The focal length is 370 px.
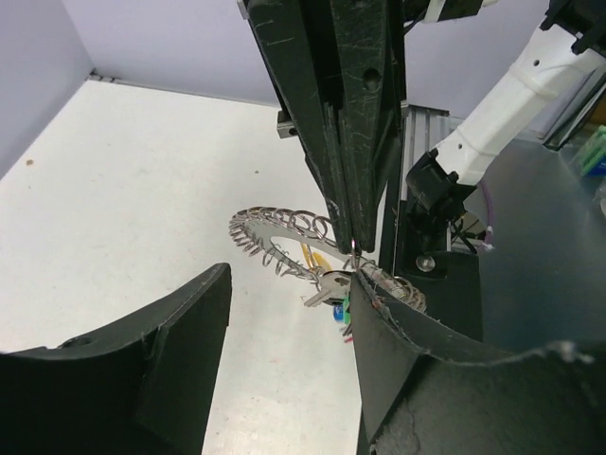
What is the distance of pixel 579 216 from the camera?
2.147ft

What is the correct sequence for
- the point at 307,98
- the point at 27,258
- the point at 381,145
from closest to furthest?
the point at 307,98, the point at 381,145, the point at 27,258

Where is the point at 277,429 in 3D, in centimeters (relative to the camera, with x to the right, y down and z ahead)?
(-2.9, 25.0, 46.7)

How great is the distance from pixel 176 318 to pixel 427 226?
1.850 ft

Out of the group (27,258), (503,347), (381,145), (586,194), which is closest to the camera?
(381,145)

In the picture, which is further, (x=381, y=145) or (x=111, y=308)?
(x=111, y=308)

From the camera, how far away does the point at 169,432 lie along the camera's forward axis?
0.276 feet

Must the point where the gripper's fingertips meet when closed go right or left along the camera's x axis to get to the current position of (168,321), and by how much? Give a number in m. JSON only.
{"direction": "left", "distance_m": 0.026}

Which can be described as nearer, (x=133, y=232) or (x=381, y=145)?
(x=381, y=145)

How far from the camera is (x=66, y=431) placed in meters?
0.053

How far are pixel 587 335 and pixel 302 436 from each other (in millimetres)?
438

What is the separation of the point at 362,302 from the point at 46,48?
0.901m

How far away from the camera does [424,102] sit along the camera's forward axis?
2.577 ft

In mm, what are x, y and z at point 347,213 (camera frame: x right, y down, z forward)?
(23, -9, 181)

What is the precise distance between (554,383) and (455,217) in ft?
1.870

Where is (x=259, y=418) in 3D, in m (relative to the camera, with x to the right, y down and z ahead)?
(-0.053, 0.238, 0.473)

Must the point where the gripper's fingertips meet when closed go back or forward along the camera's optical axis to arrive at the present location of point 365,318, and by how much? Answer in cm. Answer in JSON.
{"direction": "back", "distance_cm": 4.3}

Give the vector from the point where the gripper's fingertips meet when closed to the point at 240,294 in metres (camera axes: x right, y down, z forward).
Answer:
(-0.088, 0.078, 0.417)

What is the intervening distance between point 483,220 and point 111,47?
862 mm

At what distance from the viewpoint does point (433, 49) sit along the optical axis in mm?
690

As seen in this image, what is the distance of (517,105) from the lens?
1.414ft

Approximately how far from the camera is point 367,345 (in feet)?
0.336

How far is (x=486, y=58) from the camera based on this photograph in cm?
68.2

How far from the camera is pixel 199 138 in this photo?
2.442ft

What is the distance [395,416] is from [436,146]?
1.639ft

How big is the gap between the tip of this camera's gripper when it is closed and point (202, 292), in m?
0.046

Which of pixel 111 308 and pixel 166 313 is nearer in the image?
pixel 166 313
